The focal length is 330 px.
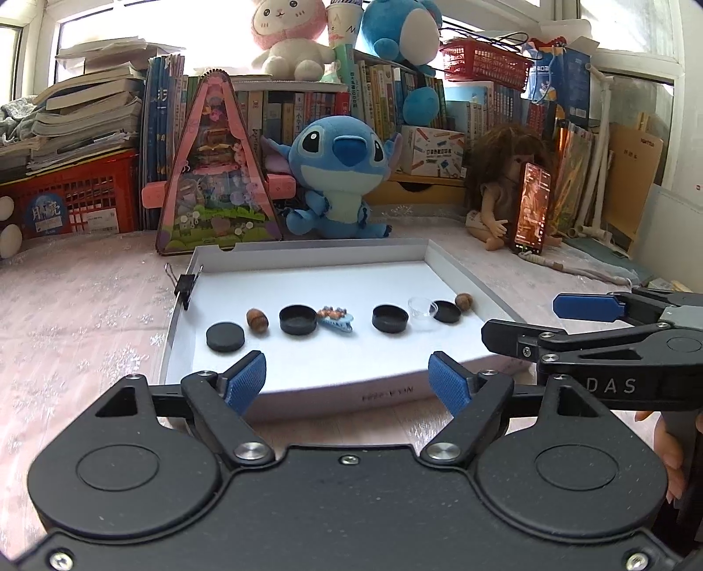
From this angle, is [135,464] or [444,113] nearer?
[135,464]

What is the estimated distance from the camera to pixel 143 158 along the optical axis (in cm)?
42.9

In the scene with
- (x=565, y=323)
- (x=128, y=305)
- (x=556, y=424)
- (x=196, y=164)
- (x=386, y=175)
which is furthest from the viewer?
(x=386, y=175)

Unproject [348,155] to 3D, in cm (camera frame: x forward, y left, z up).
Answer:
(42.5, 0.2, 16.5)

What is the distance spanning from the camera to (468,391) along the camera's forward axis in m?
0.099

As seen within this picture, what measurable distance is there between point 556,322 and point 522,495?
36.6 cm

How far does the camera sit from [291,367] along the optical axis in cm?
24.4

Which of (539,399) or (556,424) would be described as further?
(539,399)

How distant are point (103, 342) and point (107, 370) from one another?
0.039 meters

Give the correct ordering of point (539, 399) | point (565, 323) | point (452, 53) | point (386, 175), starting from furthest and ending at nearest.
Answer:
point (452, 53) → point (386, 175) → point (565, 323) → point (539, 399)

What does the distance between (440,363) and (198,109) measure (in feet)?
1.282

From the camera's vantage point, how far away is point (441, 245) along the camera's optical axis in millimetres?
508

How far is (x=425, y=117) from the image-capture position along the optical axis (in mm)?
566

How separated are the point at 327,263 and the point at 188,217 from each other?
0.202m

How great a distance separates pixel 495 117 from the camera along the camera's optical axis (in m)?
0.604

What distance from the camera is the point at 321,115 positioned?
0.526 metres

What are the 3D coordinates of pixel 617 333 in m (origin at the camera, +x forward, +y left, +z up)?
(0.103, -0.114, -0.024)

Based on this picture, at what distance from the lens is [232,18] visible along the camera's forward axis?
515 millimetres

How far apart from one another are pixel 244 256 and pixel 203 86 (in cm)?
22.2

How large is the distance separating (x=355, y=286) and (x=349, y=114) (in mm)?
317

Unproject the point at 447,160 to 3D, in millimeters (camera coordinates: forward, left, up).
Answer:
(604, -193, 230)

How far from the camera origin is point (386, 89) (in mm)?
563

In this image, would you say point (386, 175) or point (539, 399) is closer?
point (539, 399)
